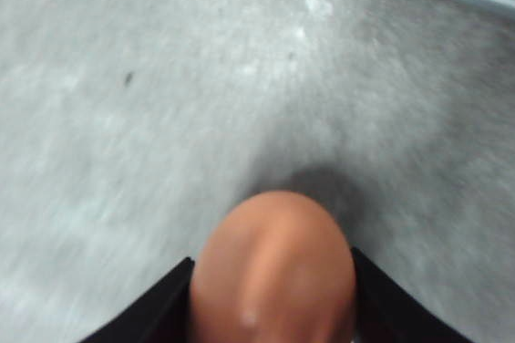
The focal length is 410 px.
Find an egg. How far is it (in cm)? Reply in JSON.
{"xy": [272, 286], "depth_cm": 8.4}
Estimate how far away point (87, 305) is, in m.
0.14
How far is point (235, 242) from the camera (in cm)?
9.2
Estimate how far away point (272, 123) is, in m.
0.14
